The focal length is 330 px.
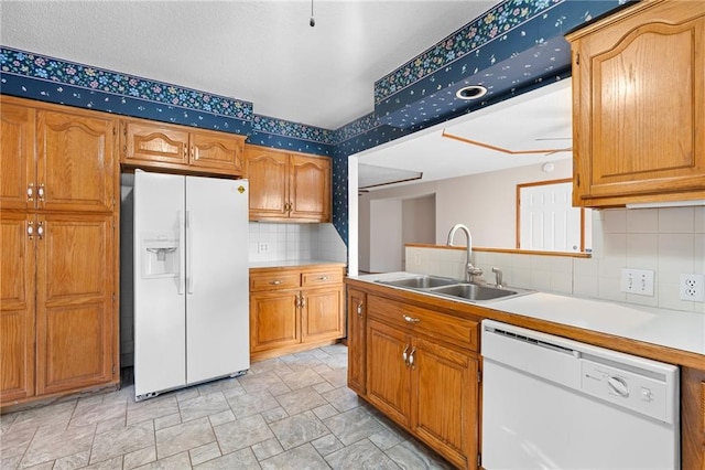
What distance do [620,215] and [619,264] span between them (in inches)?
9.1

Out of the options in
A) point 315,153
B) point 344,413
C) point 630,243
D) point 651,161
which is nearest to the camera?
point 651,161

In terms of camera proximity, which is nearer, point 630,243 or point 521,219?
point 630,243

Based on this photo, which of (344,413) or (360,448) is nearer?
(360,448)

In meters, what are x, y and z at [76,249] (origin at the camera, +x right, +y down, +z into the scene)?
(-1.95, 0.11, 2.37)

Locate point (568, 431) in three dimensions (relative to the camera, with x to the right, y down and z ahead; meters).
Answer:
(0.79, 0.72, 1.22)

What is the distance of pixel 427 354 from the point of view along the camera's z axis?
1.80m

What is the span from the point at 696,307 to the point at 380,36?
2044 millimetres

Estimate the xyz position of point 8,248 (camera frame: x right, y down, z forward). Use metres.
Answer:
(-2.23, 0.09, 2.17)

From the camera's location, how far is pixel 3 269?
2.16 m

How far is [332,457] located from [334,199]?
261cm

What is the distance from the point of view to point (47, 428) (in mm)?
2074

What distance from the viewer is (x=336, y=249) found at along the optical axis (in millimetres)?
3803

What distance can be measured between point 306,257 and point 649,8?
11.6 ft

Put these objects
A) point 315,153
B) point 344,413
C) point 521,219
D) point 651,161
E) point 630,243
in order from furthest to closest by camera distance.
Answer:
1. point 521,219
2. point 315,153
3. point 344,413
4. point 630,243
5. point 651,161

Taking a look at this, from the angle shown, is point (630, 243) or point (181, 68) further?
point (181, 68)

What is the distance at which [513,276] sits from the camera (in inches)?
79.9

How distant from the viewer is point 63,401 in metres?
2.38

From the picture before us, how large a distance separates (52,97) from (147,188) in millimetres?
873

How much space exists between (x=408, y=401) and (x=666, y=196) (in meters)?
1.55

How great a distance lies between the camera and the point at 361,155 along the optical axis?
138 inches

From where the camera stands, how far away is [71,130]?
2.34m

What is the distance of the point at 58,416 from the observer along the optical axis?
2.21m
